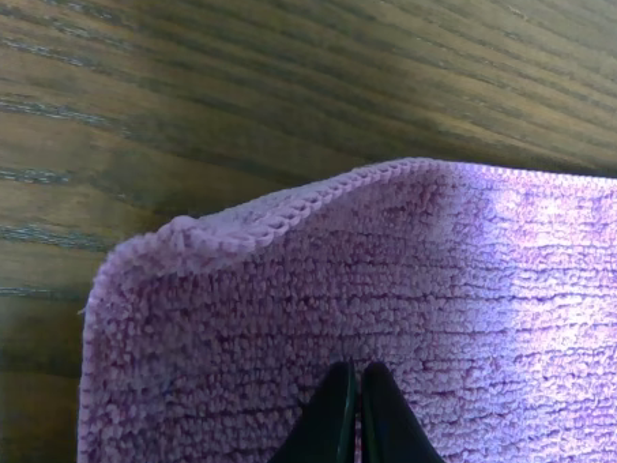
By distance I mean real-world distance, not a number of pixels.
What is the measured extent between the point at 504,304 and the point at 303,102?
70 millimetres

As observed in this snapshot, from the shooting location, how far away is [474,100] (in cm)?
11.5

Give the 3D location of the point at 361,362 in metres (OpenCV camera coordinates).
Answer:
(0.012, 0.029, 0.097)

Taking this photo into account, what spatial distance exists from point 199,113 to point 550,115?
0.329 feet

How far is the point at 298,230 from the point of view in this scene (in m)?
0.092

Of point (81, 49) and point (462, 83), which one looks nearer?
point (81, 49)

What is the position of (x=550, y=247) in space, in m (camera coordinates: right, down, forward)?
(0.066, 0.004, 0.113)

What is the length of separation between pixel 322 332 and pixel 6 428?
0.185 ft

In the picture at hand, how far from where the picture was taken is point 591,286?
117mm

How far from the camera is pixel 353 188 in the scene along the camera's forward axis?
0.309 feet

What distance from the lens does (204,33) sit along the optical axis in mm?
93

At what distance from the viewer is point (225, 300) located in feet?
0.289

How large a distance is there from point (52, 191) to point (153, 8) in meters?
0.040

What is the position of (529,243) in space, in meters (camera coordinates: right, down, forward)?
(0.058, 0.003, 0.111)

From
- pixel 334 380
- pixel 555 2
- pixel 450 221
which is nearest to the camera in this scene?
pixel 334 380

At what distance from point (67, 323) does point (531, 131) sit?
122mm

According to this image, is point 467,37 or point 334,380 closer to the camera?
point 334,380

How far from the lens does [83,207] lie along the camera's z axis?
0.276 feet

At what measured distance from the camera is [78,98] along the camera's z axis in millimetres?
85

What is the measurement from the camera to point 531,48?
0.124 meters

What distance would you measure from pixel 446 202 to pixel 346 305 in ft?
0.112

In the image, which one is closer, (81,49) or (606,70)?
(81,49)

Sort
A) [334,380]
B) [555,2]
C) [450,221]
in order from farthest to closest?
[555,2] > [450,221] > [334,380]
